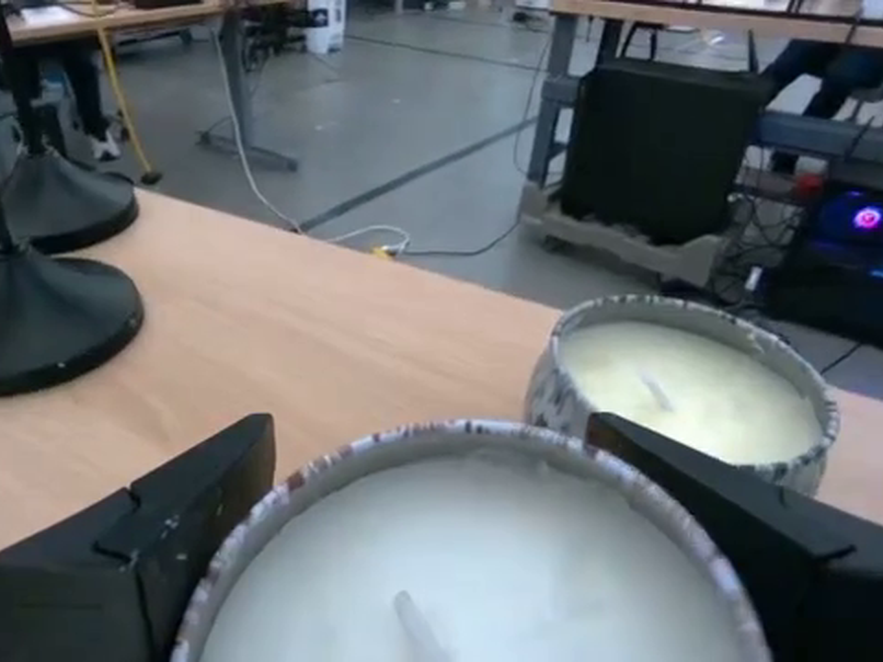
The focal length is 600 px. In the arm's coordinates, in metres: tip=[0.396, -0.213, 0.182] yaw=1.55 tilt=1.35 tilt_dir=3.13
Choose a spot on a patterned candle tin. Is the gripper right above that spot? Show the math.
Patterned candle tin: at (589, 462)
Going straight down, the gripper lands at: (421, 561)
Offset right in the image ≈ 0.020 m
Offset up in the image ≈ -0.025 m (as if seen from straight overhead; perspective puts the point's pixel above the landing spot)
Image right, in the arm's axes = (cos(yaw), sin(yaw)) = (cos(1.55), sin(1.55)) = (0.021, 1.000)
Image up, in the arm's axes = (-sin(yaw), cos(yaw)) = (-1.000, 0.021)
Move = offset right · image right + offset up · image up = 0.020 · (0.021, 1.000) + (-0.025) · (-1.000, 0.021) = (0.025, 0.019) m
New position = tip + move = (0.396, -0.213) + (0.025, 0.019) = (0.421, -0.194) m
Length of the move = √(0.025² + 0.019²) = 0.031 m
Lined up (within 0.02 m)? 0.031 ≥ 0.02, so no
